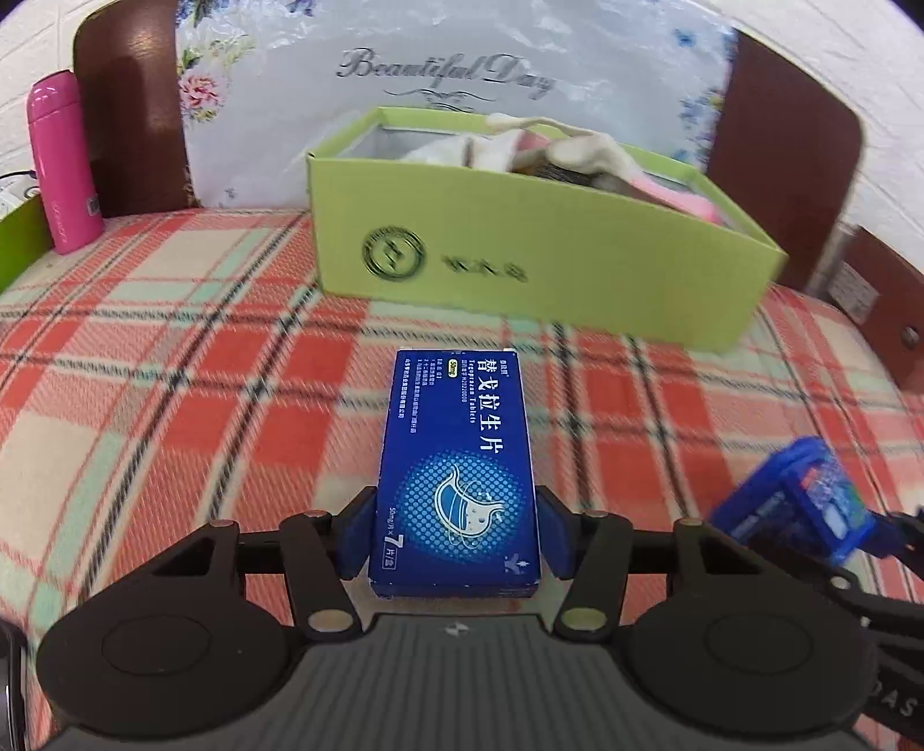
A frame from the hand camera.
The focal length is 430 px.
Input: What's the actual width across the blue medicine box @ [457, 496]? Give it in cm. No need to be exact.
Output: About 5 centimetres
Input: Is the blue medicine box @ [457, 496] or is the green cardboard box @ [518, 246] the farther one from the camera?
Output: The green cardboard box
